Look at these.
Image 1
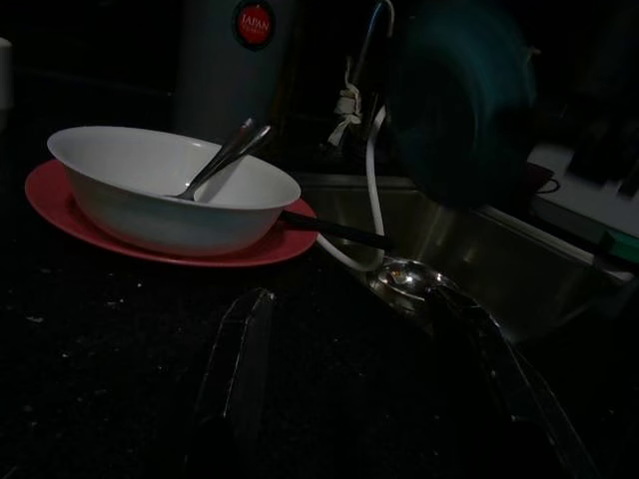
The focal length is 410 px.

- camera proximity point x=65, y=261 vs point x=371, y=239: Point x=65, y=261
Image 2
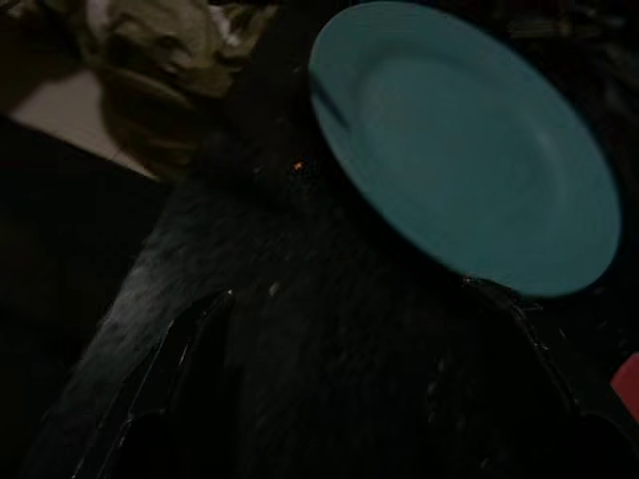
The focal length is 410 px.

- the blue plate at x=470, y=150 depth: 229 mm
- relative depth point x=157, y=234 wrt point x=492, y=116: -109 mm
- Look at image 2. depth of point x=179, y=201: 155 mm
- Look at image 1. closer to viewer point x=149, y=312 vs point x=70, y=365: Point x=70, y=365
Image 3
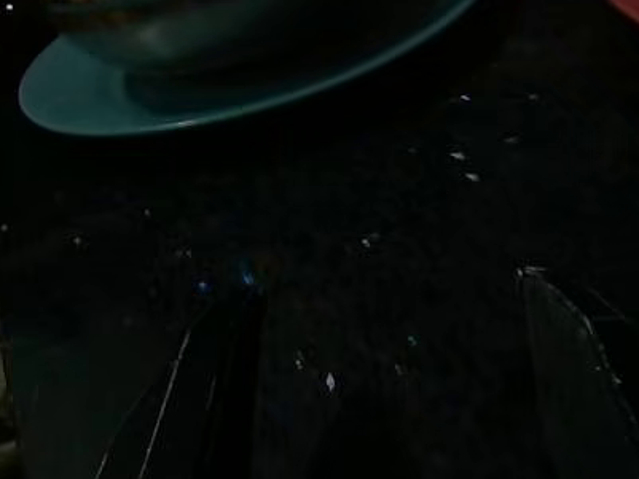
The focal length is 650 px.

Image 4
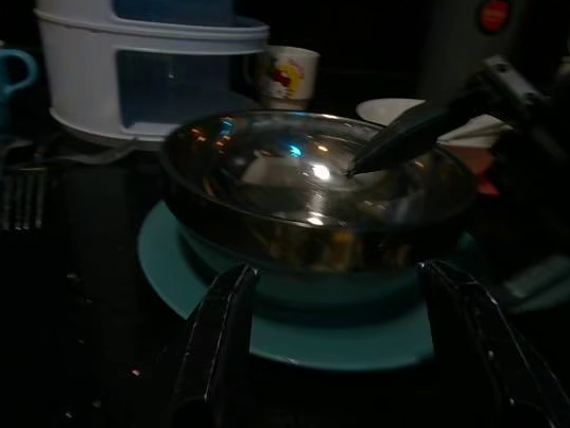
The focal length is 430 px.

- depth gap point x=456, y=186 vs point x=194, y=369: 146 mm
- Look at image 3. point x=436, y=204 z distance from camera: 174 mm
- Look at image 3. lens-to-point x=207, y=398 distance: 79 mm
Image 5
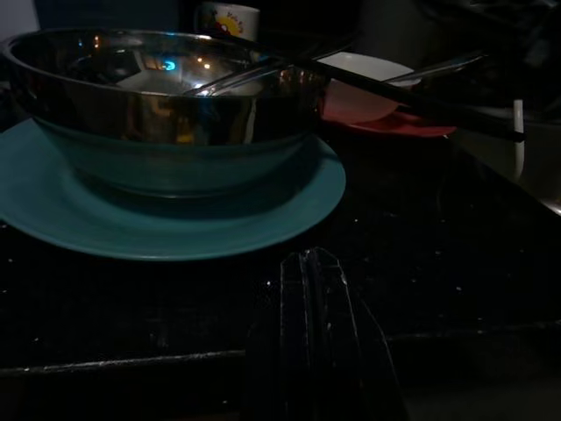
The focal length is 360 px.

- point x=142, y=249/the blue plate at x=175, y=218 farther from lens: The blue plate at x=175, y=218
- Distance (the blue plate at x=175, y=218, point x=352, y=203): 116 mm
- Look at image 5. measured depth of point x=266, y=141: 176 mm
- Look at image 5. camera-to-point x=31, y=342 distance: 134 mm
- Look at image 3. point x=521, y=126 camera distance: 190 mm
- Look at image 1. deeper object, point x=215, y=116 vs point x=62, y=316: Point x=215, y=116
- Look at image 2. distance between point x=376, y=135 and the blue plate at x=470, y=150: 65 mm
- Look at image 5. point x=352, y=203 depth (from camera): 242 mm
